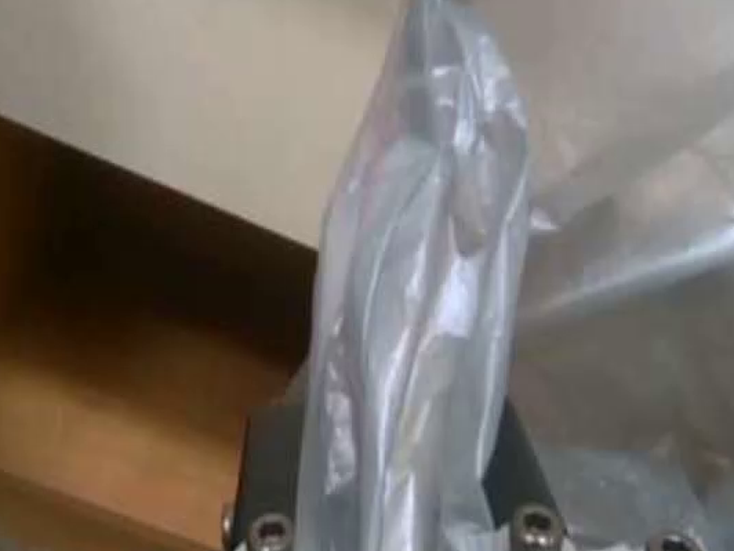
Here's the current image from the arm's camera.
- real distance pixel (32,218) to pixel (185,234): 17.6cm
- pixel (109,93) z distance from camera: 35.4cm
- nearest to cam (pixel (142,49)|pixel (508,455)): pixel (508,455)
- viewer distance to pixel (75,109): 35.8cm
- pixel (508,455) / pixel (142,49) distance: 29.3cm
